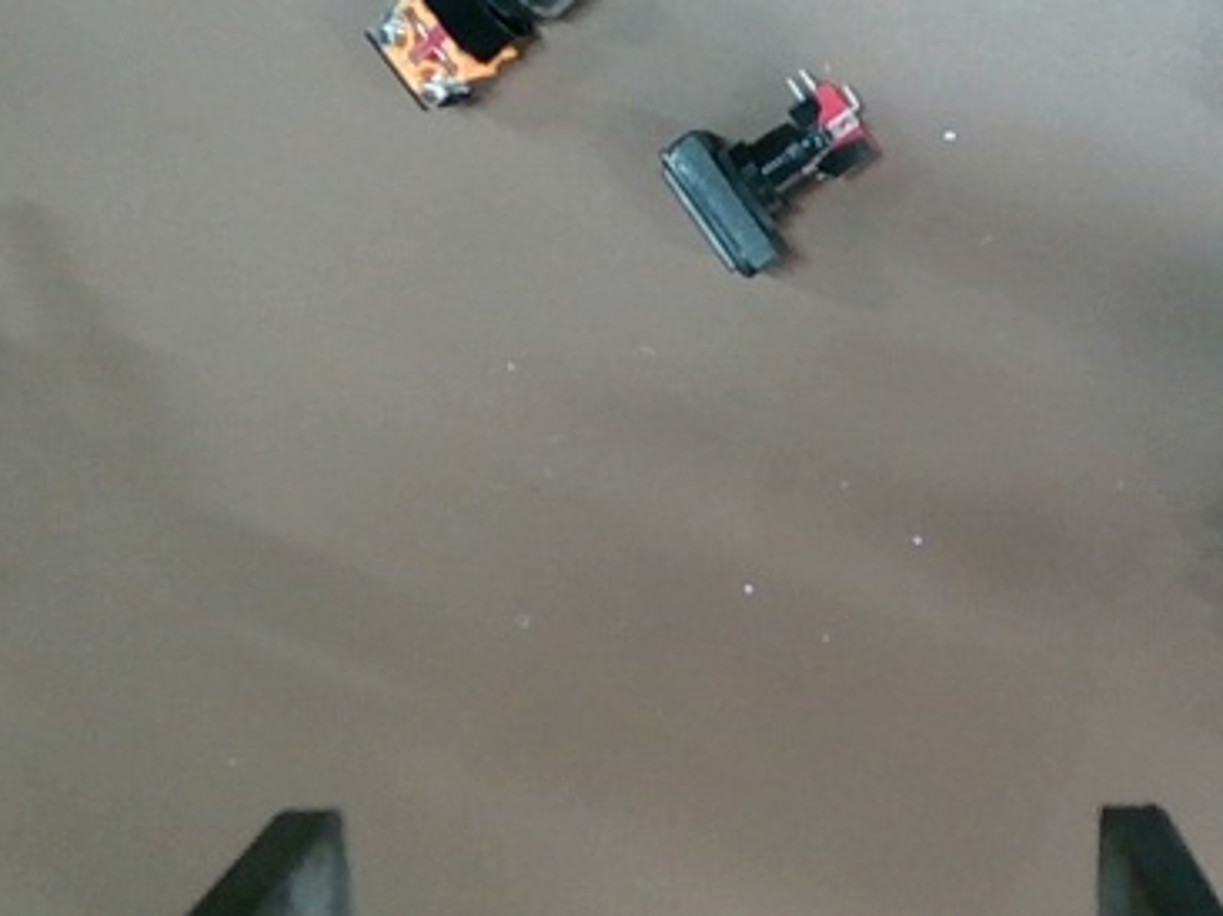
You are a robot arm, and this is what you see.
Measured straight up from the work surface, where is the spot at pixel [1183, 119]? 0.0cm
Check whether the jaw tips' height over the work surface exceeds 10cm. Yes
